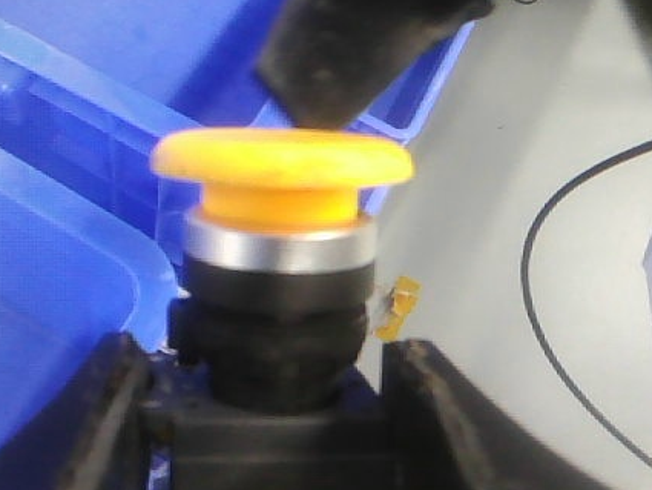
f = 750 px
closer to viewer the point at (591, 114) vs the yellow push button near (281, 166): the yellow push button near (281, 166)
the point at (43, 275) z distance from camera: 33 centimeters
farther-by the point at (441, 182) vs the point at (201, 226): 141 centimeters
the point at (606, 42) depth from viewpoint: 174 centimeters
the point at (65, 340) depth value: 40 centimeters
depth reading for the point at (602, 146): 161 centimeters
